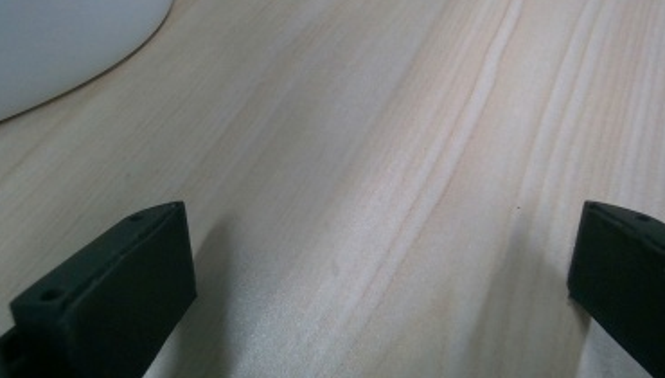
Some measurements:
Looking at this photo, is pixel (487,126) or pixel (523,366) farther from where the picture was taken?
pixel (487,126)
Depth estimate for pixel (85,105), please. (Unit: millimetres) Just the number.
126
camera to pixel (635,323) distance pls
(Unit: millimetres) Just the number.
64
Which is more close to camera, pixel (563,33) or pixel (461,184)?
pixel (461,184)
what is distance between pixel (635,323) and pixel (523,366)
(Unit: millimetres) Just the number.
33
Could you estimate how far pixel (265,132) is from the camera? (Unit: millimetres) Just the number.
120
